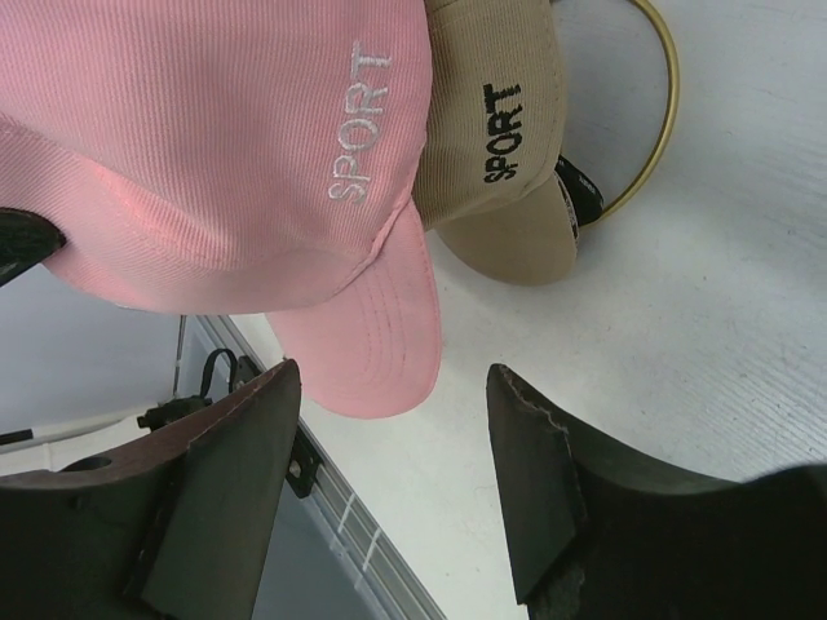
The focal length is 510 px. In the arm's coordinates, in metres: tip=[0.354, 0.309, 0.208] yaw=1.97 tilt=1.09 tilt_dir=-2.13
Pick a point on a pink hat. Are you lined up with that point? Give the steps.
Pink hat: pixel (216, 149)
Spot straight below the gripper: (657, 332)
Gap right in the image ~ -0.015 m
Gap up in the image ~ 0.060 m
Image right, in the arm's axes = (cos(yaw), sin(yaw)) = (cos(1.97), sin(1.97)) = (-0.389, 0.921)
Image up, in the arm's axes = (-sin(yaw), cos(yaw)) = (-0.921, -0.389)
Move = gap right * image right + gap up * image up = -0.015 * (-0.389, 0.921) + 0.060 * (-0.921, -0.389) = (-0.049, -0.037) m
Target = tip + move = (0.354, 0.309) + (-0.049, -0.037) = (0.305, 0.272) m
Distance to move = sqrt((-0.049)**2 + (-0.037)**2) = 0.061 m
Lined up (within 0.02 m)? 0.061 >= 0.02, so no
